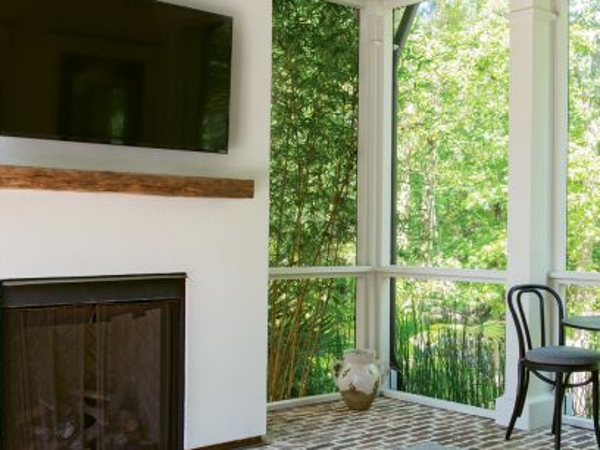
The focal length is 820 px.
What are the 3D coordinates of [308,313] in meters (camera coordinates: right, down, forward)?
(0.06, 0.62, 5.80)

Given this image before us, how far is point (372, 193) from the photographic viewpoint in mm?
6150

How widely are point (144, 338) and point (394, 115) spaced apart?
9.03ft

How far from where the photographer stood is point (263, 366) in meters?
4.76

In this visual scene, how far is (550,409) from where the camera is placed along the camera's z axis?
510cm

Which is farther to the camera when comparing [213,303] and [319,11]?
[319,11]

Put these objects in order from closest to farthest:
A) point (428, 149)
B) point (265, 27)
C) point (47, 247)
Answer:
point (47, 247)
point (265, 27)
point (428, 149)

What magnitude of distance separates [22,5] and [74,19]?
0.24 m

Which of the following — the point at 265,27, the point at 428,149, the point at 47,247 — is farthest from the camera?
the point at 428,149

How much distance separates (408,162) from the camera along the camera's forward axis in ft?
19.9

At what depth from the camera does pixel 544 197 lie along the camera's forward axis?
512 cm

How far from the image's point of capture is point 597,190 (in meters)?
4.97

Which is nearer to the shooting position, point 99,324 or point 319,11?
point 99,324

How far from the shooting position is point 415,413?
213 inches

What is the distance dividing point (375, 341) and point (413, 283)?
1.84ft

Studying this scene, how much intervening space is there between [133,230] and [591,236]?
2.77 meters

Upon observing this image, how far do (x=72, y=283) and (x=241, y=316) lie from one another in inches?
39.5

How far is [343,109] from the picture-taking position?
19.9ft

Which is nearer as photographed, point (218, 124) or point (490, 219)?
point (218, 124)

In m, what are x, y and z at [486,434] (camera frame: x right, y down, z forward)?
(1.12, 1.26, 4.85)

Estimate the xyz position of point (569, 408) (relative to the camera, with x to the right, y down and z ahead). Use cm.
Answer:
(172, 117, 511)

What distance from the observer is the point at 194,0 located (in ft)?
14.8

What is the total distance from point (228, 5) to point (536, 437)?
308 cm
